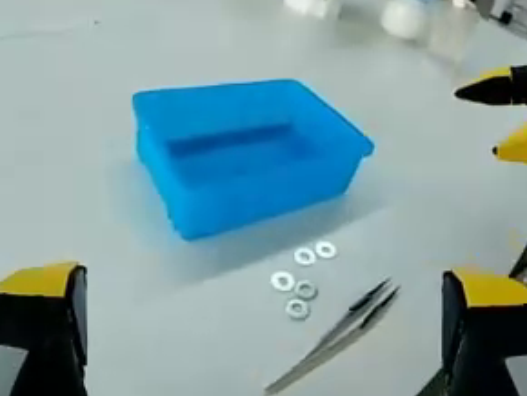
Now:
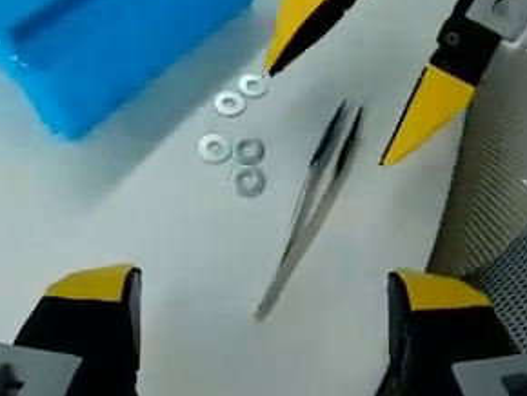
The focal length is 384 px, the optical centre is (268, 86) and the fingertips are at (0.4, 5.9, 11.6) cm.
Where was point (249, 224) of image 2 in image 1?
[287, 336]
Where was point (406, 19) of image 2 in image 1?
[459, 231]
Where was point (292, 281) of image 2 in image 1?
[305, 379]
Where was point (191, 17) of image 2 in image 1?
[299, 189]
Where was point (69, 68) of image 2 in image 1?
[203, 190]
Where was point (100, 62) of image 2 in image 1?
[229, 198]
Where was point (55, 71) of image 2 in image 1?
[191, 188]
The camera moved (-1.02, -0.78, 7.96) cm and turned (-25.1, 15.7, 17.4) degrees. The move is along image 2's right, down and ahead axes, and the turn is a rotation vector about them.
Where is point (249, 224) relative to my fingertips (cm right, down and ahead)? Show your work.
In image 1: (287, 336)
Lens distortion: too large to triangulate
Depth by eye ≈ 16.3 cm
Right of the camera ≈ -0.8 cm
Down from the camera ≈ 6.1 cm
Offset = (right, down, depth) − fingertips = (-0.8, 6.1, 16.3) − (0.4, 5.9, 11.6) = (-1.2, 0.2, 4.7) cm
Would closing now pinch that exact spot? no
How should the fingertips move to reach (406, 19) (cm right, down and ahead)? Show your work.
In image 1: (459, 231)
Lens distortion: too large to triangulate
Depth by eye ≈ 28.8 cm
Right of the camera ≈ 10.9 cm
Down from the camera ≈ -5.4 cm
Offset = (right, down, depth) − fingertips = (10.9, -5.4, 28.8) − (0.4, 5.9, 11.6) = (10.5, -11.3, 17.2) cm
Would closing now pinch that exact spot? no
